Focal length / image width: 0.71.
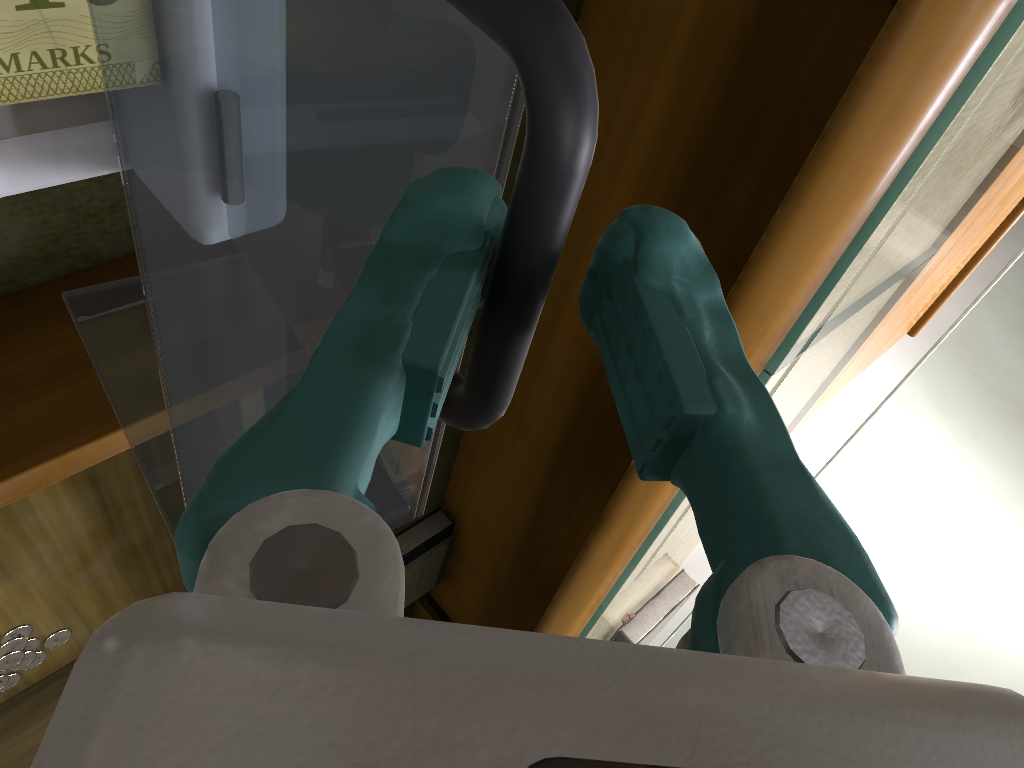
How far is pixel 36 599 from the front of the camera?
0.597m

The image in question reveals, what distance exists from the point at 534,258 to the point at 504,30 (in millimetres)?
29

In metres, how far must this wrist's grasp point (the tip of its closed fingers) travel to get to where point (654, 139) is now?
0.507

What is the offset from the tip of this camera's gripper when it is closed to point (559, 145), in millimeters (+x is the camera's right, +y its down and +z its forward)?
(0, -6, -32)

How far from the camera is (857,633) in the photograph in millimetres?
73

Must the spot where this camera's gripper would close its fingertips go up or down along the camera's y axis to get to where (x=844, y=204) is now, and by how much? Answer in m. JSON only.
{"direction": "up", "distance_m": 0.049}

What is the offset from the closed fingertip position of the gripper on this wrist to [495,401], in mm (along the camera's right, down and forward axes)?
(-8, 26, 2)

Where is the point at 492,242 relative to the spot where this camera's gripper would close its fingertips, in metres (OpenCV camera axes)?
(-0.008, 0.002, -0.013)

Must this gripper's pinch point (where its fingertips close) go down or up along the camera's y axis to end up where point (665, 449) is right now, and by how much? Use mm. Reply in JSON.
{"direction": "down", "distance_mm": 31}

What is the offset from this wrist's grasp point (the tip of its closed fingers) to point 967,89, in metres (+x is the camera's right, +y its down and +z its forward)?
(0.154, -0.080, 0.136)

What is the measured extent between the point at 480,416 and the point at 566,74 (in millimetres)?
60

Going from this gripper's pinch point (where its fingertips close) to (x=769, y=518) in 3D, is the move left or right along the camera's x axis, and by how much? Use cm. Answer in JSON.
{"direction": "right", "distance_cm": 2.4}

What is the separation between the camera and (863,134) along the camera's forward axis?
27.3cm

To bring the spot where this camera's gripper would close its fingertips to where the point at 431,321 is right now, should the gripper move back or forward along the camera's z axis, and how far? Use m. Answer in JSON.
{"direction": "back", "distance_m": 0.030}

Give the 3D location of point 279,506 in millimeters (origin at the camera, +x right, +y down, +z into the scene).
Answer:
(-22, 12, 69)

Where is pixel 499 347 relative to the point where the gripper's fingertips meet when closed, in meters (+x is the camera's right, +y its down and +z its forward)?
(-0.007, 0.017, -0.007)

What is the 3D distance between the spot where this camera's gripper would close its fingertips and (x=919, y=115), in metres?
0.214

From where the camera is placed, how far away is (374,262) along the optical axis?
0.322ft

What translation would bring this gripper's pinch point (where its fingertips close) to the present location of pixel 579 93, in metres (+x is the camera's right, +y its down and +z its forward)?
(0.003, -0.012, -0.034)
